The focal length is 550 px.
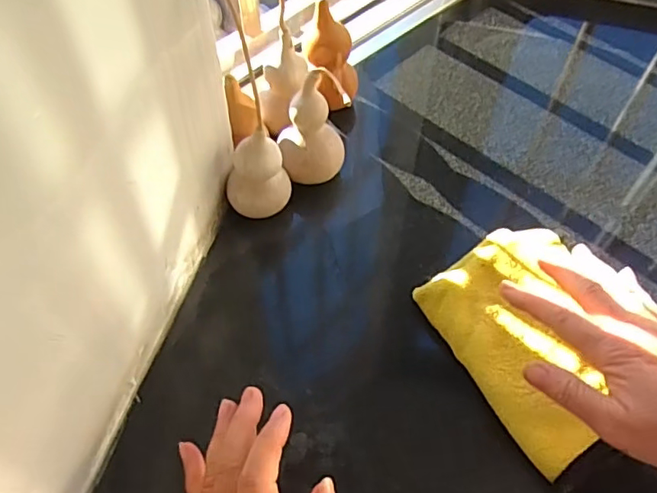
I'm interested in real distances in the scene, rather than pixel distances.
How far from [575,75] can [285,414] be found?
501mm

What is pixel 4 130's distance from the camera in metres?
0.222

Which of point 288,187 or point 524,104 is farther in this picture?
point 524,104

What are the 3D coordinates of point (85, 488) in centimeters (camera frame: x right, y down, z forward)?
(-15.4, 15.4, 36.0)

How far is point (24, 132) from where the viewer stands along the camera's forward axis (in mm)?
232

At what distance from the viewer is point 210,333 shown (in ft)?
1.396

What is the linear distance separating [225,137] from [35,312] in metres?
0.219

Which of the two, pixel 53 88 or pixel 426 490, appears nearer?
pixel 53 88

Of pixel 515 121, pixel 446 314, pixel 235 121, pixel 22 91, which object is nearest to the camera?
pixel 22 91

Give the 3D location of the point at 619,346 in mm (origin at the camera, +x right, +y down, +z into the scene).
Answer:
(174, 60, 324)

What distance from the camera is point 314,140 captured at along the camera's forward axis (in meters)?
0.474

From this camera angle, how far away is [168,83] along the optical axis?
34.3 centimetres

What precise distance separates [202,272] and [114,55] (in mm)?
214

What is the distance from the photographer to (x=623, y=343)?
32.4 centimetres

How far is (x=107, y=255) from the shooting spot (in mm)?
321

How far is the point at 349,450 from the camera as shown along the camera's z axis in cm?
37.5

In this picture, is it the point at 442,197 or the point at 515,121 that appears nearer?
the point at 442,197

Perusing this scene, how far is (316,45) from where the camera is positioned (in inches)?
19.54

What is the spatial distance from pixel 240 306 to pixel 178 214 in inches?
3.47

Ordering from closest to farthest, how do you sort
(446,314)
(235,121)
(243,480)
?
(243,480), (446,314), (235,121)

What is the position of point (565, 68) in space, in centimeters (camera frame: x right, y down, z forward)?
(26.5, -19.9, 60.8)

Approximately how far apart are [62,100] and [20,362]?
0.127 metres

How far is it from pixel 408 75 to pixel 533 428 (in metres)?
0.388
